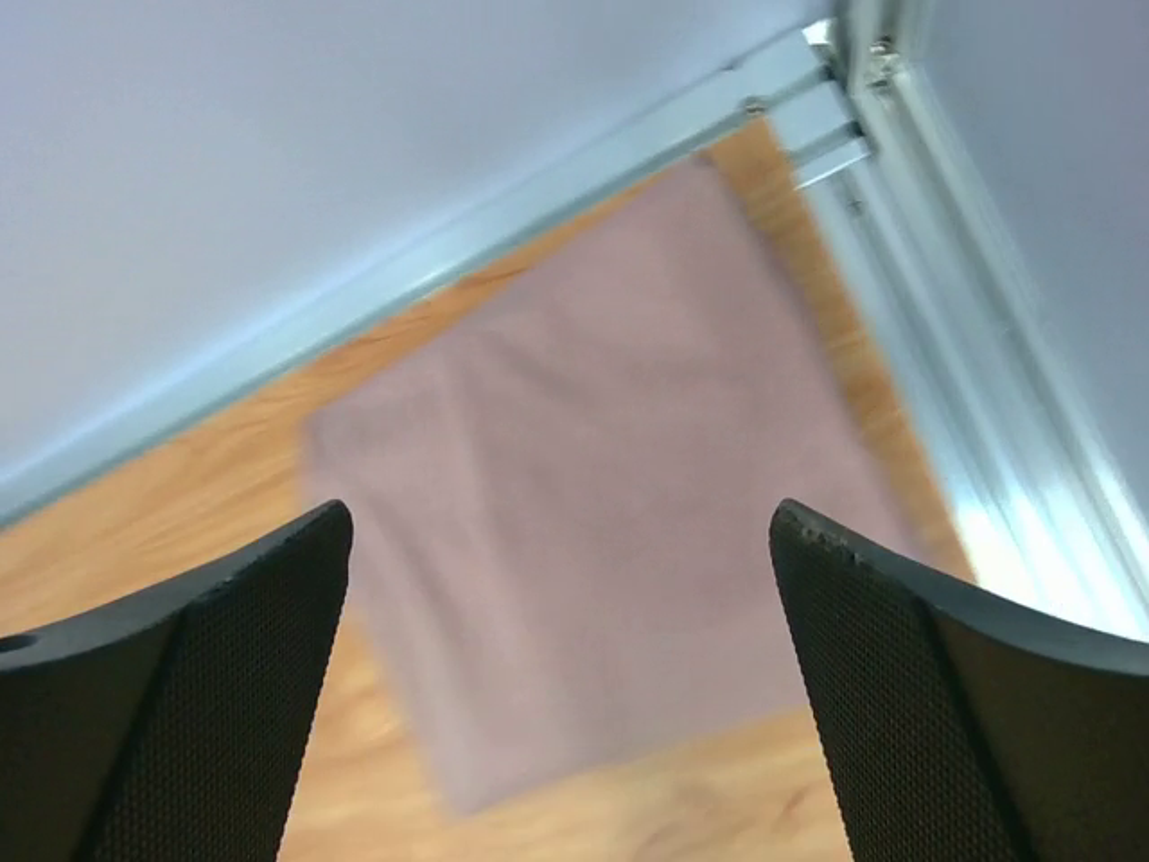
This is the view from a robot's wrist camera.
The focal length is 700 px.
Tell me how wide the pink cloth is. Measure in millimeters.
about 261 millimeters
